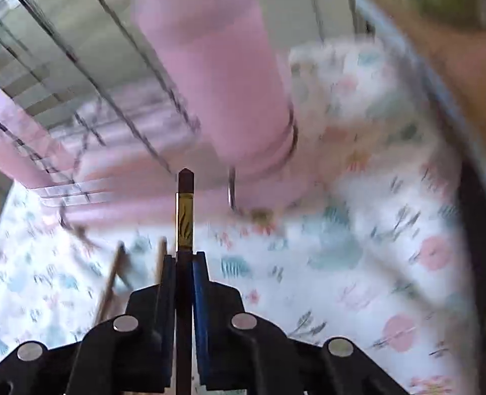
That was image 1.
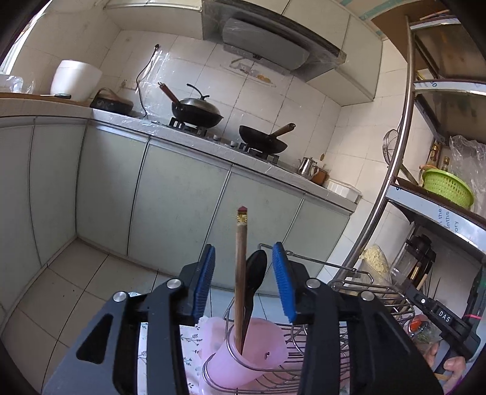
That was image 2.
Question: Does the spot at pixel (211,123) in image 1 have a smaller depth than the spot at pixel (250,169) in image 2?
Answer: Yep

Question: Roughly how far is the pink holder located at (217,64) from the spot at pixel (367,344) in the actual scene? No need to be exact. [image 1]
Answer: 7 inches

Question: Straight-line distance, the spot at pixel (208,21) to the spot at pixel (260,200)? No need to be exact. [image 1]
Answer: 5 inches

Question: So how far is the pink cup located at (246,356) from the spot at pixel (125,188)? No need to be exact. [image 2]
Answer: 34 inches

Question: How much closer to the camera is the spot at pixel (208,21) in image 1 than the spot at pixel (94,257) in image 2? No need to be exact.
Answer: 26 inches

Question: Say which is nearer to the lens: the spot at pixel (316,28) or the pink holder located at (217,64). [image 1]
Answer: The pink holder located at (217,64)

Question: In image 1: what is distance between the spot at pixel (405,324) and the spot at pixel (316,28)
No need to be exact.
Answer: 37 inches

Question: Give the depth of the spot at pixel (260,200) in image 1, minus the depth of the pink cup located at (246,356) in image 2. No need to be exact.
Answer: 4 inches

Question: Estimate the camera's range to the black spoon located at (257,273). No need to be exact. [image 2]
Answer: 6 inches

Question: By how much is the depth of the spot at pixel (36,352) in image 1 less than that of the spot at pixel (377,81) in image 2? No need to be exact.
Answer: 33 inches

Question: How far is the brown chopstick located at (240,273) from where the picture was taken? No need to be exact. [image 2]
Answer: 5 inches

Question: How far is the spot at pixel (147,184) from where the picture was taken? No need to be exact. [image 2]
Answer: 30 inches

